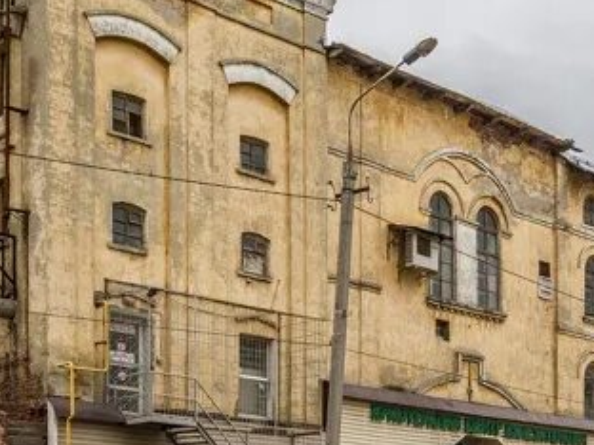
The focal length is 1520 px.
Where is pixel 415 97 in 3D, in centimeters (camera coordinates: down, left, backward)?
(-278, -265, -3375)

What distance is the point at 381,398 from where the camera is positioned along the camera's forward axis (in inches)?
1195

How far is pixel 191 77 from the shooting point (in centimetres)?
2866

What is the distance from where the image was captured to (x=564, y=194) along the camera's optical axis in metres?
37.8

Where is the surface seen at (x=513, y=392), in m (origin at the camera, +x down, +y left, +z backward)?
(4.03, -5.09, -35.56)

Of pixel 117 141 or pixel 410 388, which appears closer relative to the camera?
pixel 117 141

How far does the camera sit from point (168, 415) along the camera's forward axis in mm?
26376

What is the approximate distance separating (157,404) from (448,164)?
1060cm

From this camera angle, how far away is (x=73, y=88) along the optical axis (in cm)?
2679

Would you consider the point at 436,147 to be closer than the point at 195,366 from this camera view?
No

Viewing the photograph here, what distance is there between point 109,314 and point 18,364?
177 centimetres

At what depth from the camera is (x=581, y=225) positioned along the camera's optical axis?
38446 millimetres

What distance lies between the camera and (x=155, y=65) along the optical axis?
28.4 m

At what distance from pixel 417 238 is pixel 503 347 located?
4690 millimetres

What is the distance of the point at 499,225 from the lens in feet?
117

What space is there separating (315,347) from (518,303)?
7.81m

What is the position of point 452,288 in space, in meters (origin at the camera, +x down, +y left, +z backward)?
(1.49, -3.52, -34.28)

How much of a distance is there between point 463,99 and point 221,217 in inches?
319

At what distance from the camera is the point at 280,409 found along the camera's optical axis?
29.3 metres

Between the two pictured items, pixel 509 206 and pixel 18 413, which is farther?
pixel 509 206

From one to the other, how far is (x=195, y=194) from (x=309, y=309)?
357 cm
